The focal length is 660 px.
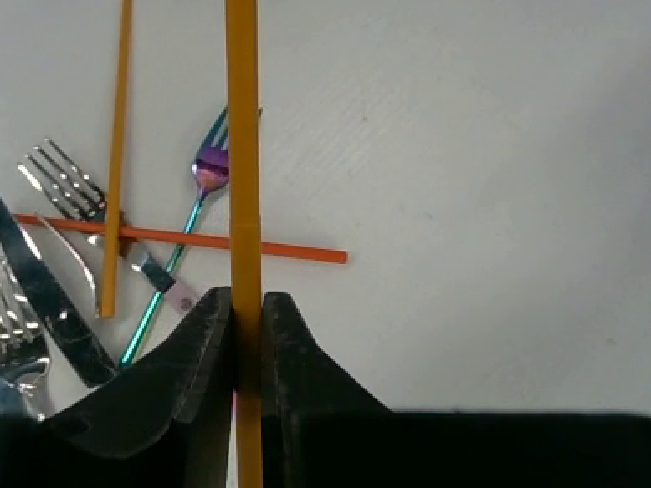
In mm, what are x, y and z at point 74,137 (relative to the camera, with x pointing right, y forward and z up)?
(-136, 345, 58)

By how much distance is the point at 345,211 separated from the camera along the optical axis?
37.3cm

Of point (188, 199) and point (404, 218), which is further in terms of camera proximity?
point (404, 218)

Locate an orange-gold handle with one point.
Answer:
[238,71]

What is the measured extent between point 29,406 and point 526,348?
0.892ft

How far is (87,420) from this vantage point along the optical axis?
75mm

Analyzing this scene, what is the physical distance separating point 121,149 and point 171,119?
0.034m

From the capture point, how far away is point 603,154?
1.367 feet

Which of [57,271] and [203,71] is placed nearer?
[57,271]

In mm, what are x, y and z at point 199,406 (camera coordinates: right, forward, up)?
(-17, 87, -22)

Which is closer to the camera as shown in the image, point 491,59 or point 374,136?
point 374,136

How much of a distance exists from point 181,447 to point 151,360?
23 millimetres

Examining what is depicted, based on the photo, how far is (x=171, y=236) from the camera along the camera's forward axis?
13.37 inches

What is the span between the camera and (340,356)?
0.360 m

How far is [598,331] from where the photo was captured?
397 millimetres

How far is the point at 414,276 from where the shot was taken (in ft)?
1.235

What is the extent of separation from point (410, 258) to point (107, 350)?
173mm

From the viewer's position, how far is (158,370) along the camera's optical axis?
9.4cm
